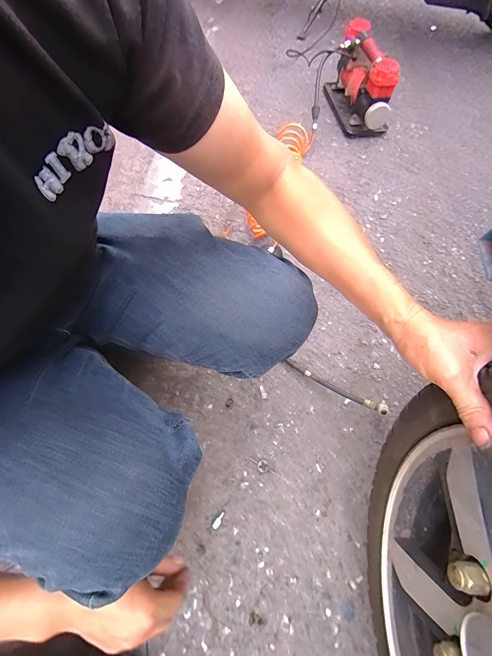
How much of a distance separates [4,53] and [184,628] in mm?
653

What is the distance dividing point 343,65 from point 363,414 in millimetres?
1058

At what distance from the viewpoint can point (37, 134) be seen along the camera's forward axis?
0.606 feet

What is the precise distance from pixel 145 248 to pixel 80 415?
0.667 feet

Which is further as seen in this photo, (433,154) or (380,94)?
(433,154)

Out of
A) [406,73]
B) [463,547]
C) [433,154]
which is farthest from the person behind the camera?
[406,73]

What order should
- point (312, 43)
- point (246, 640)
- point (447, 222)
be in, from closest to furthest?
1. point (246, 640)
2. point (447, 222)
3. point (312, 43)

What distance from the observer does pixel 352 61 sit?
3.122 feet

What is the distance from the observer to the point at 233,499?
0.538m

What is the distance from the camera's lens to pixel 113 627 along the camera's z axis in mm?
304

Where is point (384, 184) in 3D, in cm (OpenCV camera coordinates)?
(38.4, -39.9, 87.6)

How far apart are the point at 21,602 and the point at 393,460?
0.402 m

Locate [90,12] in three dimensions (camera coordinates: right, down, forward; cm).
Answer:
(-8.0, -16.3, 16.3)

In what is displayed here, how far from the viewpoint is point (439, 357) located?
0.876 ft

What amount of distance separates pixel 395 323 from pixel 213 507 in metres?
0.435

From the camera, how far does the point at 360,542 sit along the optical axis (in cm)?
50.6

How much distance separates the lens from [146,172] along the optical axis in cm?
92.0

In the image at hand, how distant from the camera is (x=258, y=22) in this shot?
4.540 ft

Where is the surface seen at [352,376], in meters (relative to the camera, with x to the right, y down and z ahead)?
(0.214, 0.098, 0.636)

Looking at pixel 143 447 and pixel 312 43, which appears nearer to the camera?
pixel 143 447

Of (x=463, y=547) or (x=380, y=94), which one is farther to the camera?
(x=380, y=94)

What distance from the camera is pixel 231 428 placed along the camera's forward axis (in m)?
0.595

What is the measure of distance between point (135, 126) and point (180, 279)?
15.1cm
